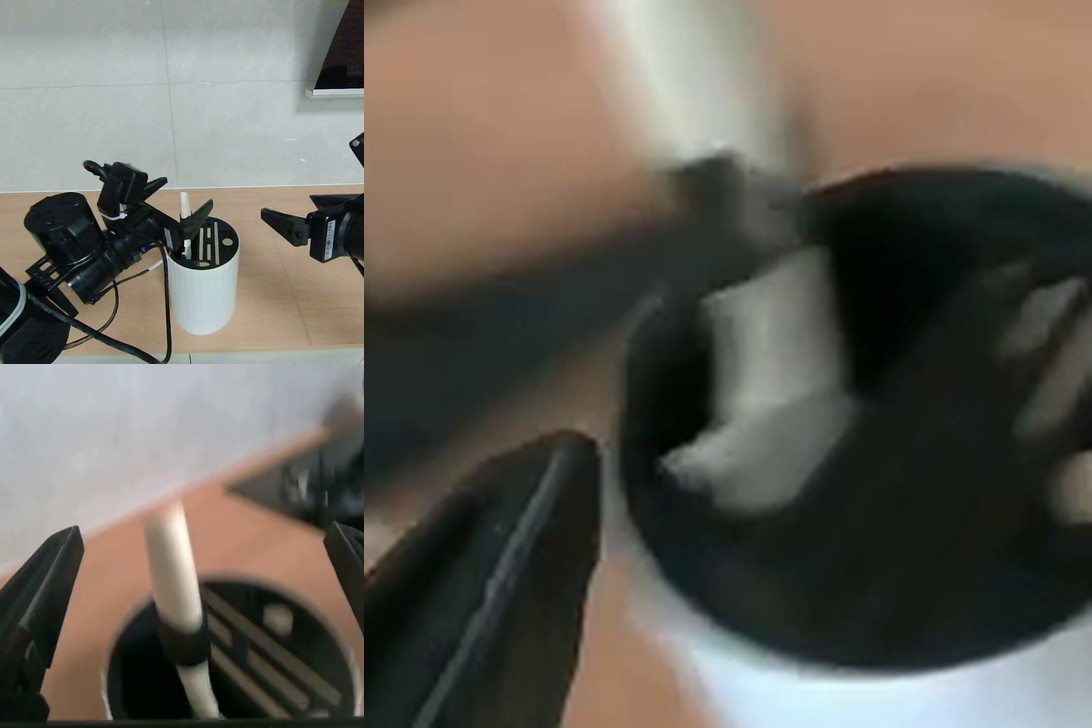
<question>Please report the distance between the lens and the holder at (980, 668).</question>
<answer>~11.1 inches</answer>
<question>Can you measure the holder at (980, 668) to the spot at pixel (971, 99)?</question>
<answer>~19.0 inches</answer>
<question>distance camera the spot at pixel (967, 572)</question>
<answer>~11.5 inches</answer>
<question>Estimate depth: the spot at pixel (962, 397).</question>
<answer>~12.2 inches</answer>
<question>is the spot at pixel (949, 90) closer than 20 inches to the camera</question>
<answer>no</answer>
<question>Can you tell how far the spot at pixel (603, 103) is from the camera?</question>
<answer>~31.4 inches</answer>
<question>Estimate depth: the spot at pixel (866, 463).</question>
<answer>~12.1 inches</answer>
